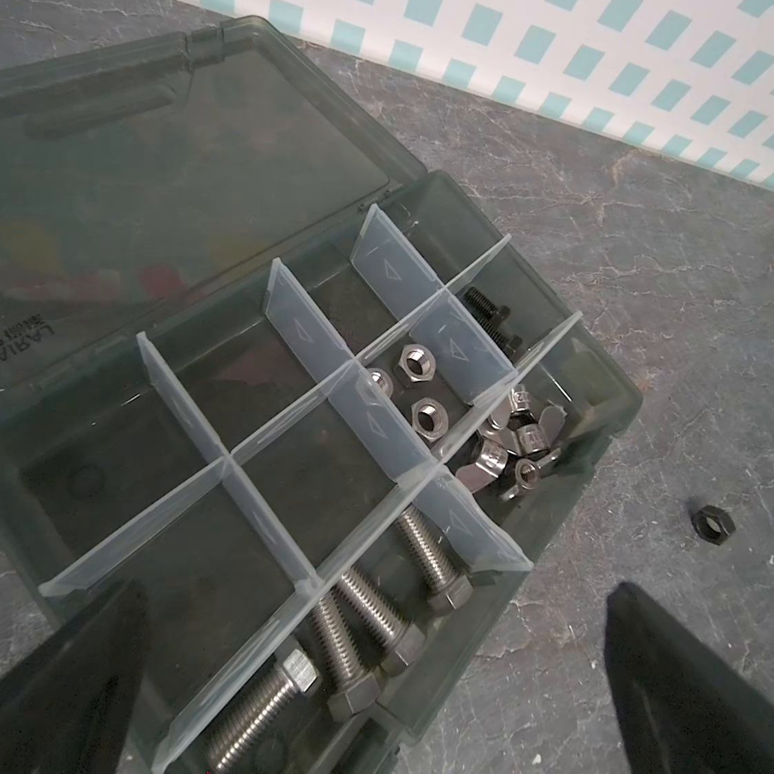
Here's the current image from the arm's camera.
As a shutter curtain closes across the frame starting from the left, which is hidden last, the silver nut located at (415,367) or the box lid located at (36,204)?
the silver nut

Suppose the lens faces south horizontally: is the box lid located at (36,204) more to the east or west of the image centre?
east

